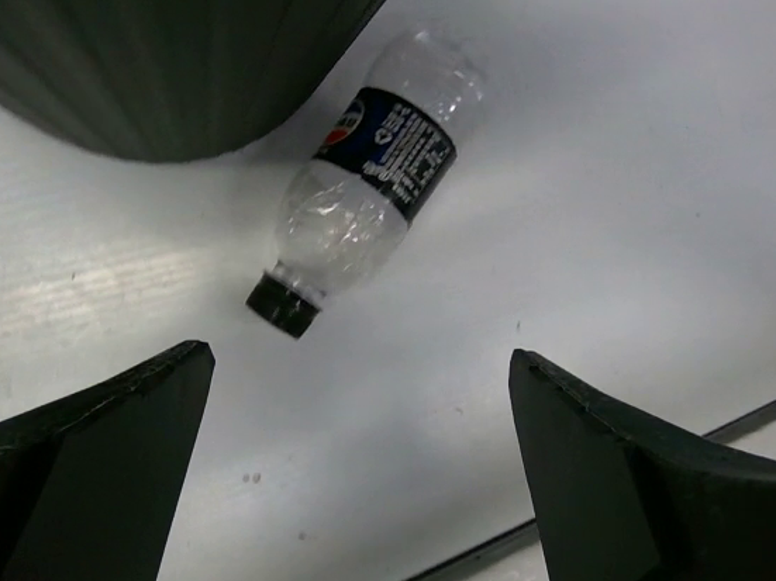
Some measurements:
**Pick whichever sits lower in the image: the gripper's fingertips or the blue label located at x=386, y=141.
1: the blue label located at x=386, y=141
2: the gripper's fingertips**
2: the gripper's fingertips

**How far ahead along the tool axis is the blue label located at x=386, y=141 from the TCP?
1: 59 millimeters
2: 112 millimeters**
2: 112 millimeters

